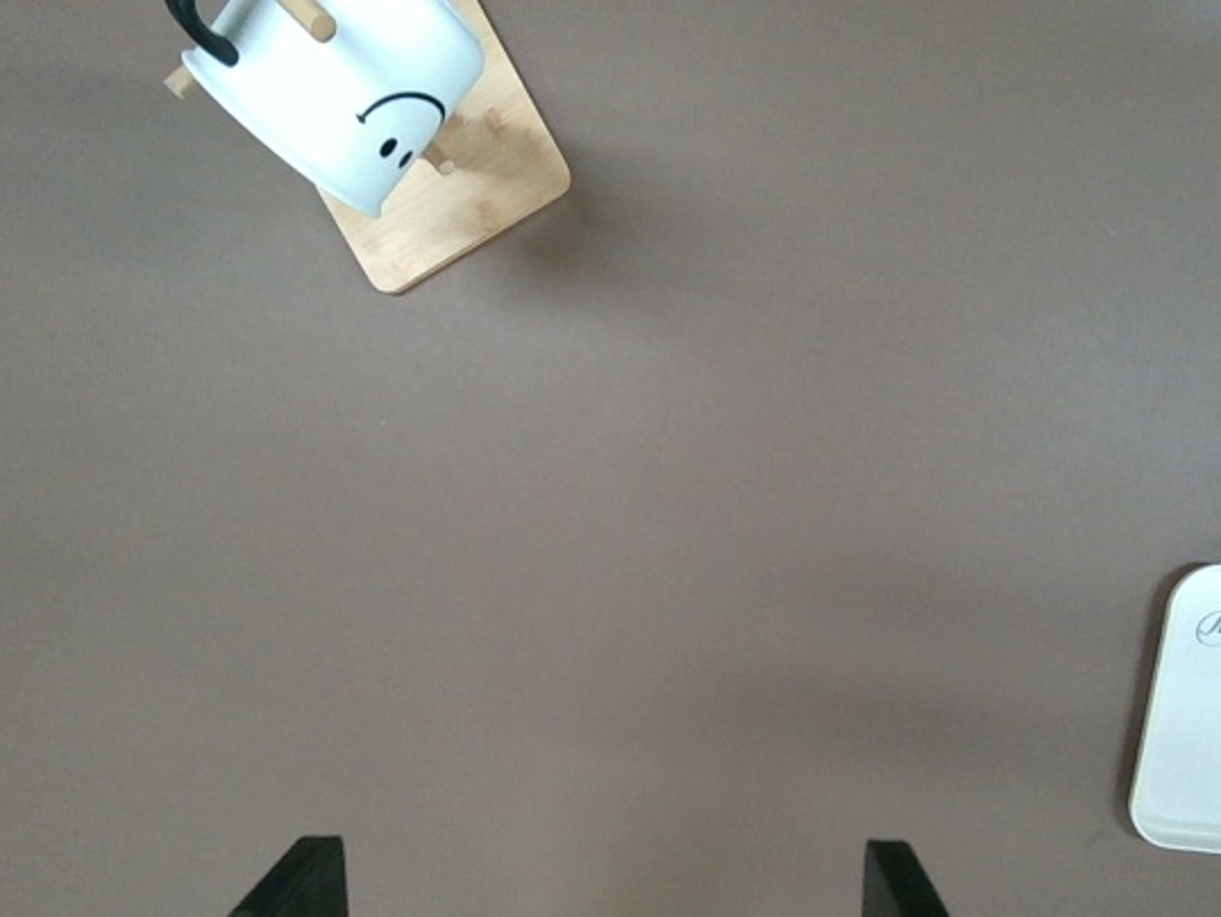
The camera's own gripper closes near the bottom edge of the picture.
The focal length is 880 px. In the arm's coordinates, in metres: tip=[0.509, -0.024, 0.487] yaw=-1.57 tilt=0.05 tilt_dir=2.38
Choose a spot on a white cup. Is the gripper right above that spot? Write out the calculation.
White cup: pixel (348, 107)
Spot straight below the gripper: (668, 557)
Offset right in the picture ≈ -0.116 m
Offset up in the picture ≈ 0.217 m
Picture right, in the arm's axes = (cos(yaw), sin(yaw)) = (cos(-1.57), sin(-1.57)) = (0.001, -1.000)
Picture up, in the arm's axes = (-sin(yaw), cos(yaw)) = (1.000, 0.001)
Move = offset right · picture right + offset up · picture up = -0.116 · (0.001, -1.000) + 0.217 · (1.000, 0.001) = (0.217, 0.116) m
Target = tip + move = (0.509, -0.024) + (0.217, 0.116) = (0.726, 0.092) m
Length of the move = √(0.217² + 0.116²) = 0.246 m
Lined up (within 0.02 m)? 0.246 ≥ 0.02, so no
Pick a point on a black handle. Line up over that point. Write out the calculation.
Black handle: pixel (216, 46)
Spot straight below the gripper: (668, 557)
Offset right in the picture ≈ -0.158 m
Offset up in the picture ≈ 0.234 m
Picture right, in the arm's axes = (cos(yaw), sin(yaw)) = (cos(-1.57), sin(-1.57)) = (0.001, -1.000)
Picture up, in the arm's axes = (-sin(yaw), cos(yaw)) = (1.000, 0.001)
Move = offset right · picture right + offset up · picture up = -0.158 · (0.001, -1.000) + 0.234 · (1.000, 0.001) = (0.234, 0.158) m
Target = tip + move = (0.509, -0.024) + (0.234, 0.158) = (0.743, 0.134) m
Length of the move = √(0.234² + 0.158²) = 0.282 m
Lined up already (within 0.02 m)? 0.282 ≥ 0.02, so no
